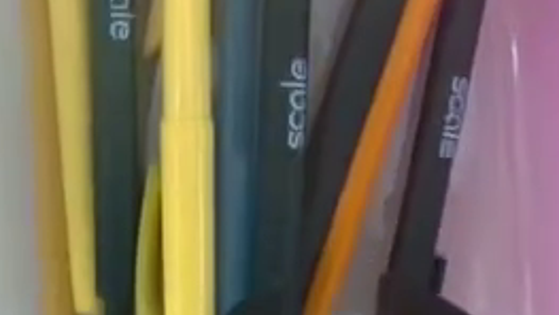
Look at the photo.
What's the straight distance from pixel (143, 224) over to the orange pencil at (402, 96) (cm)? Reply in plain English. -> It comes to 6.4 cm.
Checking: how far is pixel (307, 209) from my camera right now (cm)? Reply in plain English. -> Its depth is about 15.3 cm.
How far away does the orange pencil at (402, 96) sit from the point where this was shot (cm)? Reply in plain English. -> 15.9 cm or so.
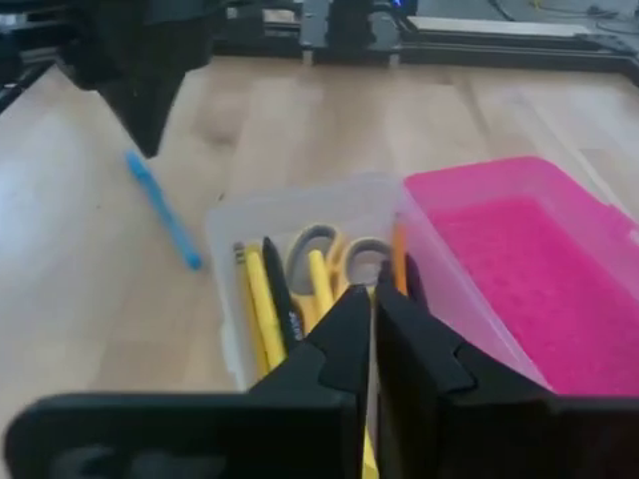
What's the straight distance from the blue pen at (164, 214) over to the yellow-handled scissors at (337, 257) (cm)? Reply in plain English. -> It comes to 13.4 cm.
Checking: how far is pixel (141, 377) from my camera right now (cm)? Reply in plain English. -> Its depth is about 23.2 cm.
How far away does the blue pen at (164, 214) sit from the point where this was shot (cm)? Reply in plain English. -> 32.0 cm or so.
